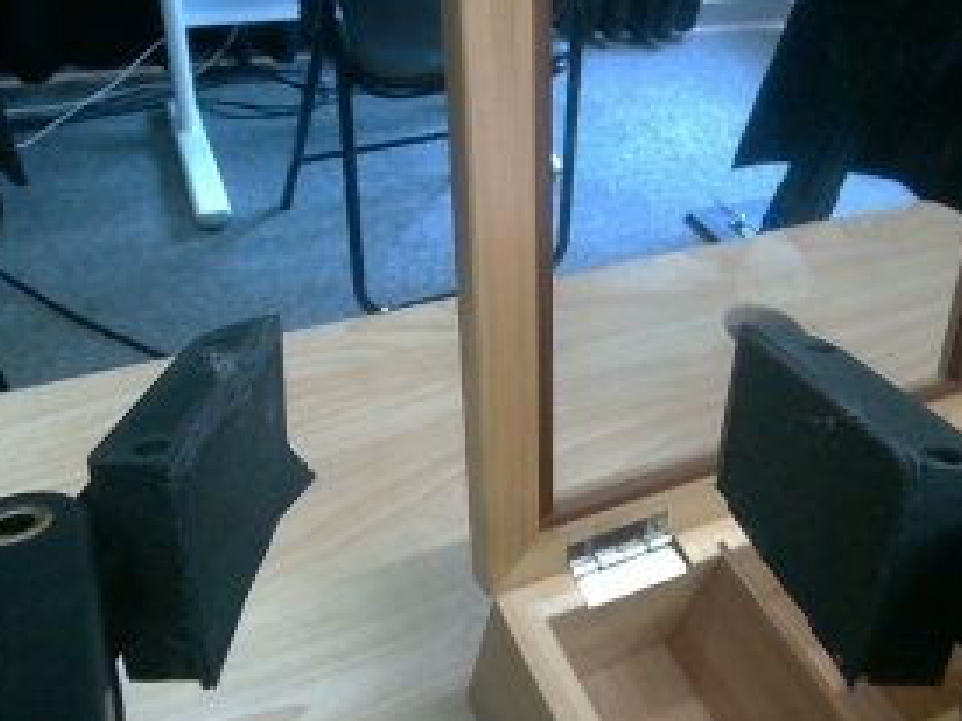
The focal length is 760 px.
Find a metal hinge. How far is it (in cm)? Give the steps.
Location: (631, 558)
Opposite edges: (617, 531), (639, 590)
Span in the image = sqrt((639 - 617)**2 + (590 - 531)**2) = 63 px
True span ~ 1.9 cm
Distance = focal length * true span / span in the image = 760 * 1.9 / 63 = 22.9 cm
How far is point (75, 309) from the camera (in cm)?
127.9
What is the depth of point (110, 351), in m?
1.220
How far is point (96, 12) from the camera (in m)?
1.748
